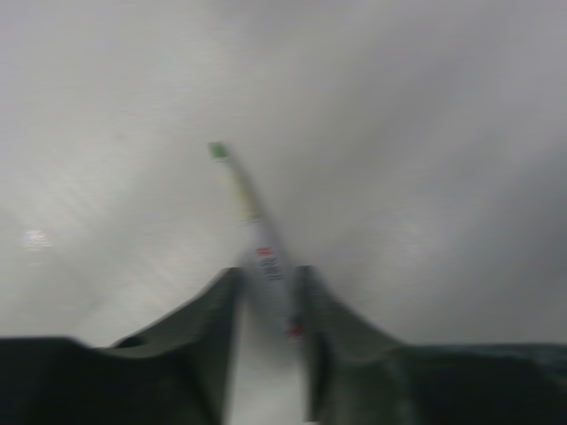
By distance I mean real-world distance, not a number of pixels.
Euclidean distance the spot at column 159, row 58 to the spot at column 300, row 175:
2.9 inches
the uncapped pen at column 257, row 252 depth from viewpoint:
5.8 inches
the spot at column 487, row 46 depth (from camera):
5.3 inches
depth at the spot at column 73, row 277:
5.9 inches
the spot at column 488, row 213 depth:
5.7 inches
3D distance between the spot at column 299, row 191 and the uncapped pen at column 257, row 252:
1.2 inches
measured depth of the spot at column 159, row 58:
5.4 inches
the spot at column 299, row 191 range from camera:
5.7 inches
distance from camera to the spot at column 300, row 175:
5.6 inches
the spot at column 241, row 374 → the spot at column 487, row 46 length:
6.8 inches
